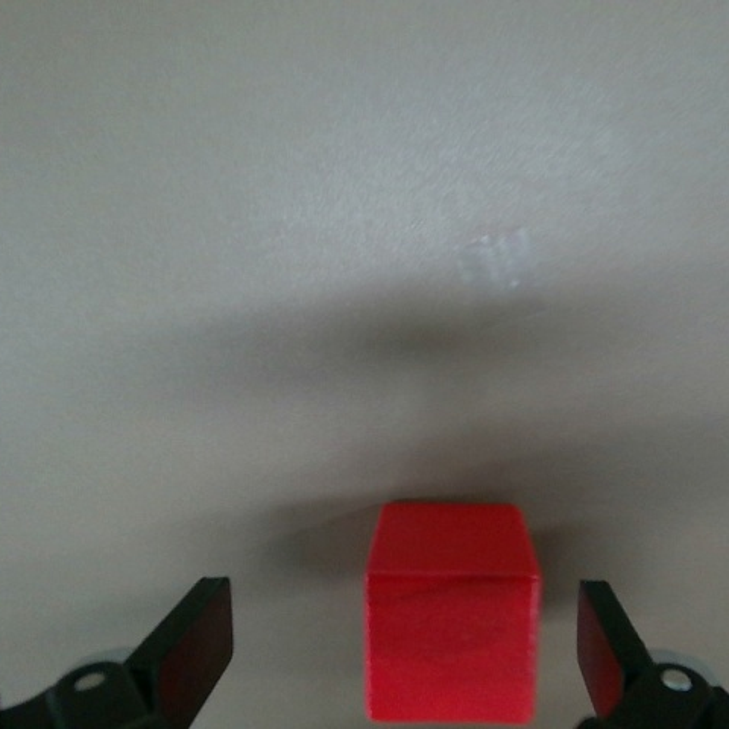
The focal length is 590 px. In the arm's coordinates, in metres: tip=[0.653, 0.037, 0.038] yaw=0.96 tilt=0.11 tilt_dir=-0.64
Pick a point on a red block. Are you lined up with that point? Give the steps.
Red block: at (454, 573)
Going straight down, the gripper lands at: (406, 593)
Offset right in the image ≈ 0.014 m
Offset up in the image ≈ 0.012 m
Image right, in the arm's axes = (cos(yaw), sin(yaw)) = (cos(0.96), sin(0.96)) = (0.574, 0.819)
Image up, in the arm's axes = (-sin(yaw), cos(yaw)) = (-0.819, 0.574)
Move = offset right * image right + offset up * image up = 0.014 * (0.574, 0.819) + 0.012 * (-0.819, 0.574) = (-0.002, 0.018) m
Target = tip + move = (0.653, 0.037) + (-0.002, 0.018) = (0.651, 0.055) m
Distance to move = sqrt((-0.002)^2 + 0.018^2) = 0.018 m
Lined up (within 0.02 m)? 0.018 < 0.02, so yes
